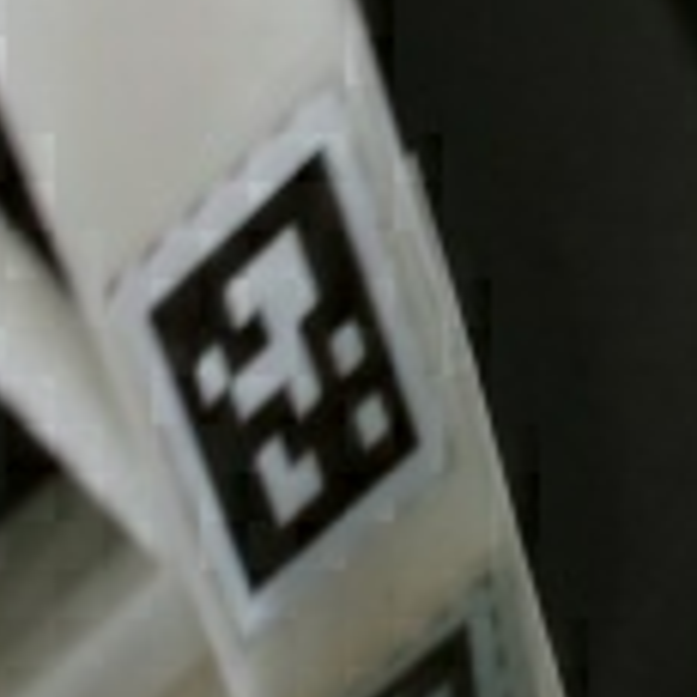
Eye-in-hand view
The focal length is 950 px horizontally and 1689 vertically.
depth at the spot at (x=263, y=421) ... 98 millimetres
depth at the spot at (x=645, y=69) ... 188 millimetres
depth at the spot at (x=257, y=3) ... 92 millimetres
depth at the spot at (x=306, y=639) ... 101 millimetres
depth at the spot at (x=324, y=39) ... 92 millimetres
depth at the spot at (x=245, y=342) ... 97 millimetres
